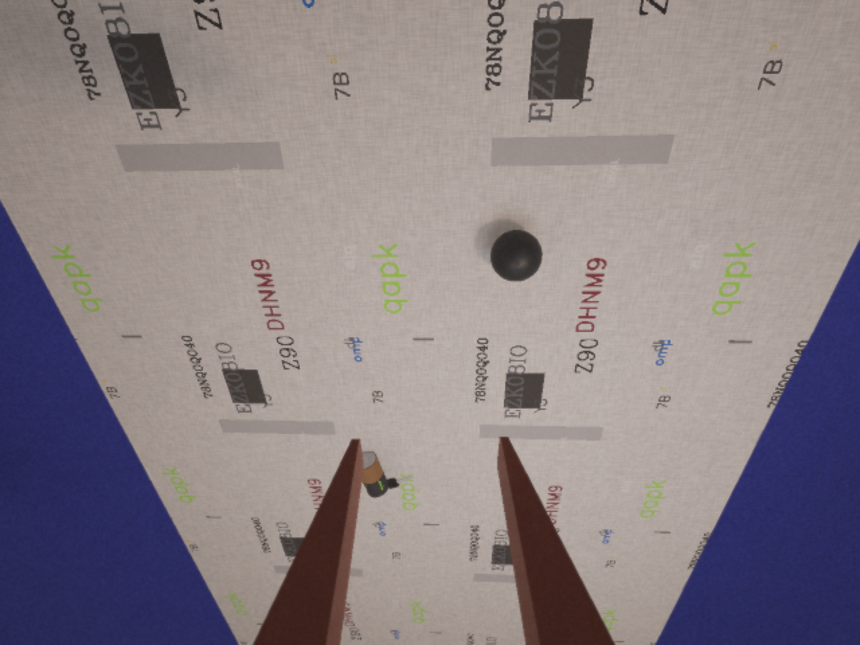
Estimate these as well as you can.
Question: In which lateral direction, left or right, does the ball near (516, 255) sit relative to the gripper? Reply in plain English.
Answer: With the gripper as reference, the ball near (516, 255) sits to the right.

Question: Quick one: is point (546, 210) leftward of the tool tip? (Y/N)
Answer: N

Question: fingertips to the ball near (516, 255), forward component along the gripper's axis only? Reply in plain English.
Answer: The forward distance from the fingertips along the gripper's pointing direction to the ball near (516, 255) is 0.295 m.

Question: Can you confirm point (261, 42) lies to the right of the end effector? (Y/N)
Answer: N

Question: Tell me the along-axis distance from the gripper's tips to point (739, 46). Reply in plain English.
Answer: Measured along the approach axis, the fingertips are short of point (739, 46) by 0.335 m.

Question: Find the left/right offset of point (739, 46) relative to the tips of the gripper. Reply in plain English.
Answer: Measured left/right from the fingertips, point (739, 46) sits 0.255 m to the right.

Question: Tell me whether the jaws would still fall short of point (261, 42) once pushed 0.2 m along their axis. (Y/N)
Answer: Y

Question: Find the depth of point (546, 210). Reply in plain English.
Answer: Relative to the camera, point (546, 210) sits at a depth of 0.451 m.

